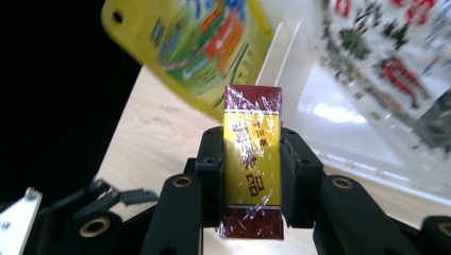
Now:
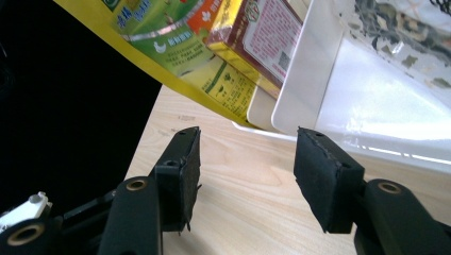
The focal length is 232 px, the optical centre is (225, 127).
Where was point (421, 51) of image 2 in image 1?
[366, 93]
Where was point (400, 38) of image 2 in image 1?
[354, 80]
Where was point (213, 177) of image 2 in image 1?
hidden
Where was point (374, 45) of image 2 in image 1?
[337, 76]
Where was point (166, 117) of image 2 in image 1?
[148, 105]
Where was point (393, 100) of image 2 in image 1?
[344, 117]
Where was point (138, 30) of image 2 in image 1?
[172, 60]
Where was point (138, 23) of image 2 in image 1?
[172, 54]
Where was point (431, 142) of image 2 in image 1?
[365, 150]
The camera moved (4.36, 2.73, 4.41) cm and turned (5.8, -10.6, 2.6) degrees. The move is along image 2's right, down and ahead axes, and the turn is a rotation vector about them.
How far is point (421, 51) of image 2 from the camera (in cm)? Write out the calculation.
In image 1: (366, 93)
Lens distortion: small
With the camera's turn undone = (366, 93) rotated by (-5.8, 10.6, -2.6) degrees = (429, 105)
Shift in y = 105 - 51 = 54 px
Pixels from centre = 105 - 127 = -22 px
Depth = (focal length · move down - pixels from centre · move ahead) / shift = (232 · 2.73 - (-22) · 4.41) / 54 = (633.36 - (-97.02)) / 54 = 730.38 / 54 = 13.5 cm
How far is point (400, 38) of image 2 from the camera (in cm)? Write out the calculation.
In image 1: (354, 80)
Lens distortion: small
With the camera's turn undone = (354, 80) rotated by (-5.8, 10.6, -2.6) degrees = (412, 92)
Shift in y = 92 - 38 = 54 px
Pixels from centre = 92 - 127 = -35 px
Depth = (focal length · move down - pixels from centre · move ahead) / shift = (232 · 2.73 - (-35) · 4.41) / 54 = (633.36 - (-154.35)) / 54 = 787.71 / 54 = 14.6 cm
